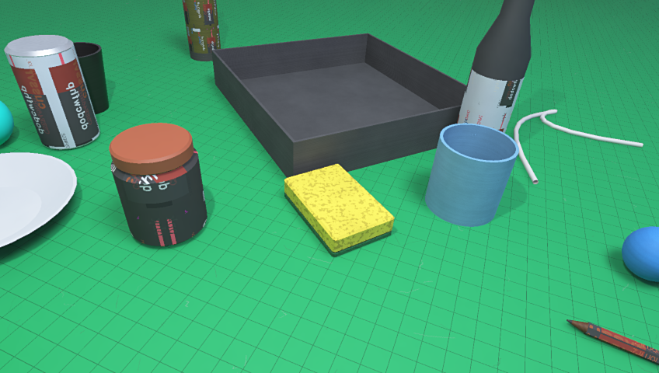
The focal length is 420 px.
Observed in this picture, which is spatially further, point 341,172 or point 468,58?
point 468,58

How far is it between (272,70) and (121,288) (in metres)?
0.483

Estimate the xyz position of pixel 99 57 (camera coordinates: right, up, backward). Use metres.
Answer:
(-0.308, 0.173, -0.557)

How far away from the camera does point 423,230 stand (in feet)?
1.408

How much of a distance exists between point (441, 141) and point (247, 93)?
0.266 meters

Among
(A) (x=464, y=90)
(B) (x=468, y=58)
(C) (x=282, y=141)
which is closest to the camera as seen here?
(C) (x=282, y=141)

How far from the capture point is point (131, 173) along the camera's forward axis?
13.35 inches

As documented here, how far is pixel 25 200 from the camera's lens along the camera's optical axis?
42.7cm

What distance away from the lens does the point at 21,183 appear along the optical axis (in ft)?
1.459

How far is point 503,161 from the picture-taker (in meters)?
0.393

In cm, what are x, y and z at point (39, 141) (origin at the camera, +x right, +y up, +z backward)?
(-36.5, 5.6, -52.4)

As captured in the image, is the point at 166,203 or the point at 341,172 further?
the point at 341,172

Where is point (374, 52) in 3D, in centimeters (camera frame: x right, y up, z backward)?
(8.3, 25.0, -77.7)

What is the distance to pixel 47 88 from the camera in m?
0.462

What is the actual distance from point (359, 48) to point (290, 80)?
0.534 feet

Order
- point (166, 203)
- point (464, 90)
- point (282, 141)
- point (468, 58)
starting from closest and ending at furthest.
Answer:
point (166, 203), point (282, 141), point (464, 90), point (468, 58)

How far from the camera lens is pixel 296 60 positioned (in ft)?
2.428

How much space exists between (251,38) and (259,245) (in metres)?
0.638

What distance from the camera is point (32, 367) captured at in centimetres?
29.0

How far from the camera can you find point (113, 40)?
842 millimetres

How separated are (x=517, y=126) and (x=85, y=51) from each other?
0.631m

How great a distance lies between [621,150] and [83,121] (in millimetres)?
717
